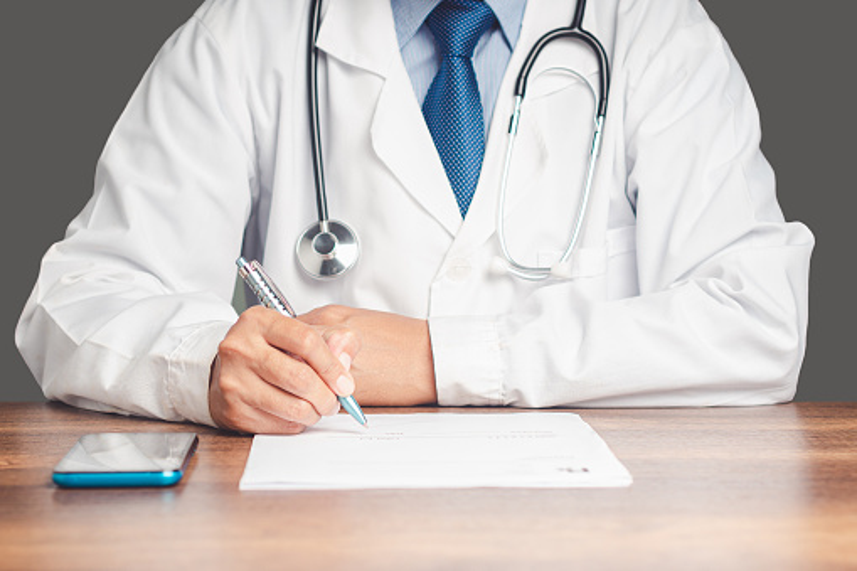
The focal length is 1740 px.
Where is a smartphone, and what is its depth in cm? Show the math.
Location: (127, 460)
Edge pixels: (54, 469), (196, 448)
Span in the image = sqrt((196 - 54)**2 + (469 - 448)**2) = 144 px
Actual span ~ 8.7 cm
Distance = focal length * actual span / span in the image = 1740 * 8.7 / 144 = 105.1 cm
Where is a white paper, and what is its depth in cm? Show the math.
Location: (436, 453)
Edge pixels: (248, 460), (608, 450)
Span in the image = sqrt((608 - 248)**2 + (460 - 450)**2) = 360 px
Actual span ~ 22.7 cm
Distance = focal length * actual span / span in the image = 1740 * 22.7 / 360 = 109.7 cm
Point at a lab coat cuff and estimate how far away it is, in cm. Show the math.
Location: (194, 371)
Edge pixels: (186, 418), (206, 324)
Span in the image = sqrt((206 - 186)**2 + (418 - 324)**2) = 96 px
Actual span ~ 7.0 cm
Distance = focal length * actual span / span in the image = 1740 * 7.0 / 96 = 126.9 cm
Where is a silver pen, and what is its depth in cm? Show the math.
Location: (285, 309)
Edge pixels: (241, 258), (366, 425)
Span in the image = sqrt((366 - 241)**2 + (425 - 258)**2) = 209 px
Actual span ~ 14.8 cm
Distance = focal length * actual span / span in the image = 1740 * 14.8 / 209 = 123.2 cm
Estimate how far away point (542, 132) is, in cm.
152.1
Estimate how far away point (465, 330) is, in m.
1.320
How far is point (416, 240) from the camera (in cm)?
148.9
